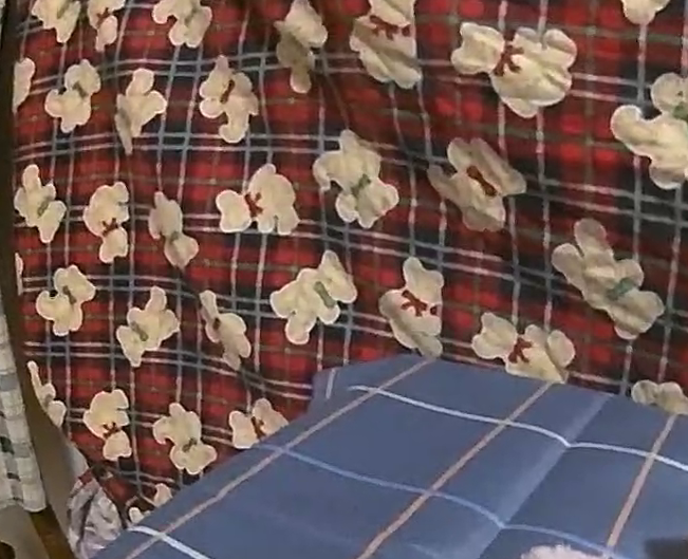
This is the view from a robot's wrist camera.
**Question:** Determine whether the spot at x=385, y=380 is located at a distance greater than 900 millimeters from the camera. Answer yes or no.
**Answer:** no

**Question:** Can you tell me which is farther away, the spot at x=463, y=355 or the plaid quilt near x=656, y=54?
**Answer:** the spot at x=463, y=355

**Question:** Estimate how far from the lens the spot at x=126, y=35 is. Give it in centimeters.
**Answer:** 57.2 centimeters

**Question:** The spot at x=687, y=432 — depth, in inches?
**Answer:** 13.5 inches

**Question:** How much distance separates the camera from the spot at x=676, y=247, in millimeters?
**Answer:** 345 millimeters

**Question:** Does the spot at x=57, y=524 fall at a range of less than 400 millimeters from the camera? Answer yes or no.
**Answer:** no

